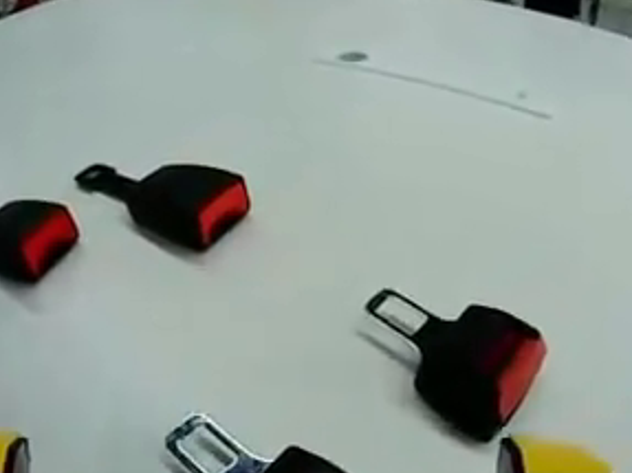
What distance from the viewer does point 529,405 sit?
0.622 ft

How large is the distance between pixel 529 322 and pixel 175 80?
0.467 metres

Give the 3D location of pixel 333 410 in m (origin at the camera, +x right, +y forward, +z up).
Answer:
(0.009, 0.193, -0.075)

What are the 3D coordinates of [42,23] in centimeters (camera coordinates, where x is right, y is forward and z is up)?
(-75.1, 106.0, 62.0)

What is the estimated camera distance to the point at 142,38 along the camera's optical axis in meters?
0.713

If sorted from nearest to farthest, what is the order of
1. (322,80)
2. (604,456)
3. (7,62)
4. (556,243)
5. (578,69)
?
(604,456), (556,243), (322,80), (578,69), (7,62)

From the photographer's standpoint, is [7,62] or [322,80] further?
[7,62]

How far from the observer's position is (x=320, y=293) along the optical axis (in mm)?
248

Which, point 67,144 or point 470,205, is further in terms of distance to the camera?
point 67,144

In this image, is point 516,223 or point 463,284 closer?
point 463,284

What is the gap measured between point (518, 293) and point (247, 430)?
16.1cm

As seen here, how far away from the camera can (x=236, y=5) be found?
0.872 m

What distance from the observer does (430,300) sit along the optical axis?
242 millimetres

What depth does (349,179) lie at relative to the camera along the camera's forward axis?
335 mm

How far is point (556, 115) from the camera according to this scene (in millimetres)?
429

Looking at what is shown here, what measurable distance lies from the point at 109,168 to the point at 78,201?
39 mm

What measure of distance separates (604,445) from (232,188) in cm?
25.0

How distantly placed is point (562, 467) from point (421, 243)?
199 millimetres

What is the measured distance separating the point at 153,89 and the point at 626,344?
516 millimetres

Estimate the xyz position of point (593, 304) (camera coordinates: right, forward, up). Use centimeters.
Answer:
(16.2, 23.4, -3.8)

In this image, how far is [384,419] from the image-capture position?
18.9 cm

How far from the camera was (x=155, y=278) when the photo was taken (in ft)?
0.845

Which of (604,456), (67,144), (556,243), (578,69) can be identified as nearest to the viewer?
(604,456)
